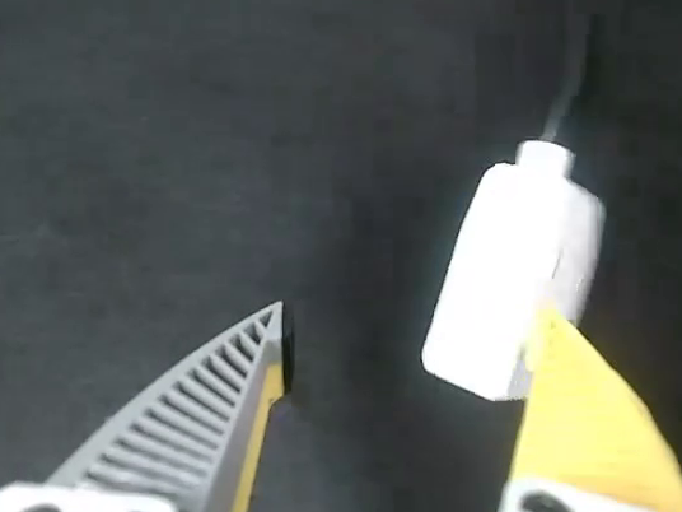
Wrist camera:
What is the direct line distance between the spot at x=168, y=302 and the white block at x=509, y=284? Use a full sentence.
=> Measured in 3D, the distance from the spot at x=168, y=302 to the white block at x=509, y=284 is 8.8 cm.
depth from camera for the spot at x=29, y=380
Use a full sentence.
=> The depth of the spot at x=29, y=380 is 15.8 cm.
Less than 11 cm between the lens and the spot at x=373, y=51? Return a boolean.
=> False
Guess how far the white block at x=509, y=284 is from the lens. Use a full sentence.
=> From where the picture was taken, the white block at x=509, y=284 is about 11.6 cm away.
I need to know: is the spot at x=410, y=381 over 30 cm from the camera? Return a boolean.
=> False
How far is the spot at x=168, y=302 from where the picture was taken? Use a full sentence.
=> Along the camera's viewing axis, the spot at x=168, y=302 is 15.4 cm out.
